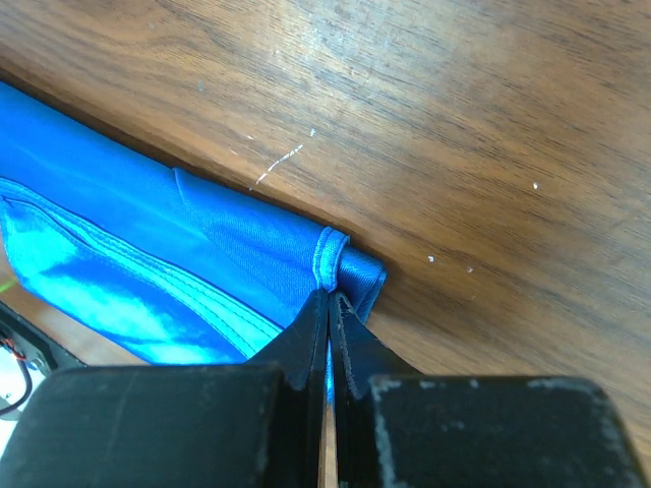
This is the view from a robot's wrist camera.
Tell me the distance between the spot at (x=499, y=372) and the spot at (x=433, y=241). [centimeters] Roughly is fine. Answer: Approximately 9 cm.
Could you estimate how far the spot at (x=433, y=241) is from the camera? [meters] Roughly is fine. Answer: About 0.12 m.
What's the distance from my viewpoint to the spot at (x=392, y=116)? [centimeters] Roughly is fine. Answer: 10 cm or so.
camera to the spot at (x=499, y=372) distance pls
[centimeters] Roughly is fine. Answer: The camera is 3 cm from the spot at (x=499, y=372).
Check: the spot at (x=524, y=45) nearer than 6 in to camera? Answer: yes
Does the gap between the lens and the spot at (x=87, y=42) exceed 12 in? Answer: no
